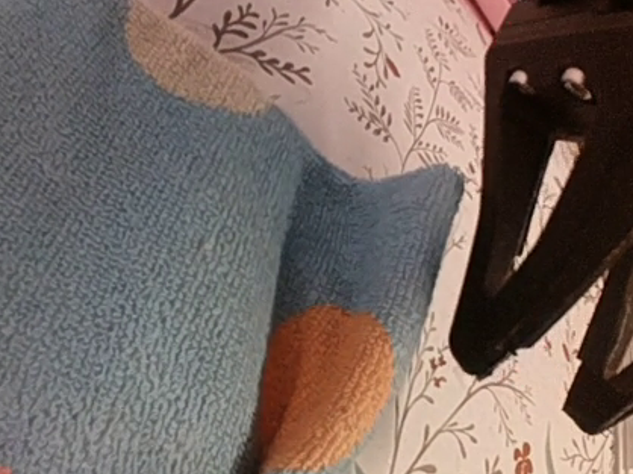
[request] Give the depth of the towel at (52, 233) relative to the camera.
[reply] 3.0 in
